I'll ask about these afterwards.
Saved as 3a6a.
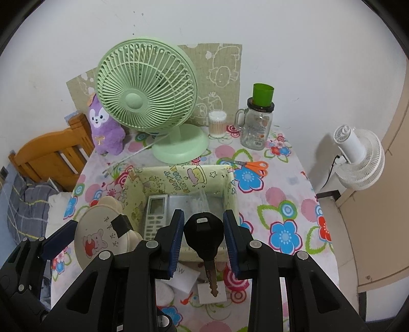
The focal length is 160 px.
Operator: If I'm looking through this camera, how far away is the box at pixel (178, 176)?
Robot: 29.5 cm
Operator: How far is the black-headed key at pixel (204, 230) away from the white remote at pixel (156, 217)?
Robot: 21.3 cm
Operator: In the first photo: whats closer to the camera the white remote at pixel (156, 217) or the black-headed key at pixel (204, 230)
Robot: the black-headed key
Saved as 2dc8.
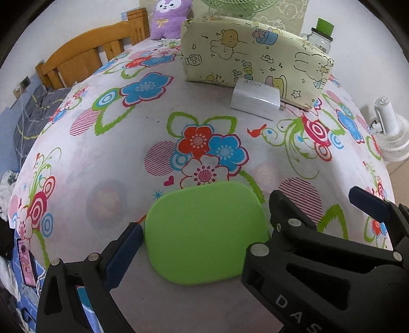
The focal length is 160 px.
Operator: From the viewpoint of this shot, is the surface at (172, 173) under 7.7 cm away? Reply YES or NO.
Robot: NO
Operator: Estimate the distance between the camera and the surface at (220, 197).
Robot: 11.7 cm
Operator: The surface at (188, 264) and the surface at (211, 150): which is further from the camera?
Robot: the surface at (211, 150)
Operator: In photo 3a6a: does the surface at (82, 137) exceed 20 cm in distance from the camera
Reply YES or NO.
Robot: YES
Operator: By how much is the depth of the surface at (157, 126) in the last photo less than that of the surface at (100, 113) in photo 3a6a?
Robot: 22.3 cm
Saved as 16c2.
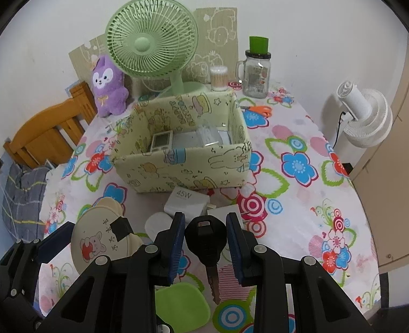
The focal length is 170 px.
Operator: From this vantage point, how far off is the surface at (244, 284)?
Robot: 6.2 cm
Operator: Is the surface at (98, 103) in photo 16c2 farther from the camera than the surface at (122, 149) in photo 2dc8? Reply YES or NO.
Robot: YES
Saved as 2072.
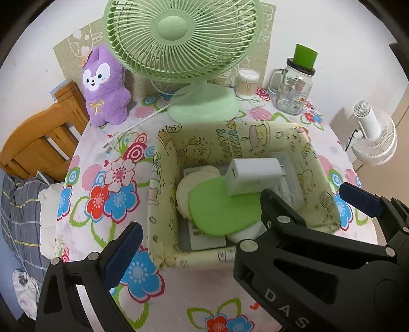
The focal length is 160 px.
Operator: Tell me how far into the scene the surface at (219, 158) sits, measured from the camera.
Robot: 23.2 cm
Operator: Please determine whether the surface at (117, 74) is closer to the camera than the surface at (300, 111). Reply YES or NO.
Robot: YES
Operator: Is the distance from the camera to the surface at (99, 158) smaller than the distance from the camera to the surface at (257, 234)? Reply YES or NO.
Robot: NO
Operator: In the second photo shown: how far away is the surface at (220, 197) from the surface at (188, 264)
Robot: 5.4 cm
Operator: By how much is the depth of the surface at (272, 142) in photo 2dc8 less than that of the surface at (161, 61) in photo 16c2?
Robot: 13.8 cm
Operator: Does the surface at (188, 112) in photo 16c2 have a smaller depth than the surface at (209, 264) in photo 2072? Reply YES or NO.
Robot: NO
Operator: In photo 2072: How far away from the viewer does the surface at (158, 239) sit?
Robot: 12.4 cm
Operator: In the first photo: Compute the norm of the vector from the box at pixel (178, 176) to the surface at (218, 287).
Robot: 21.3 cm
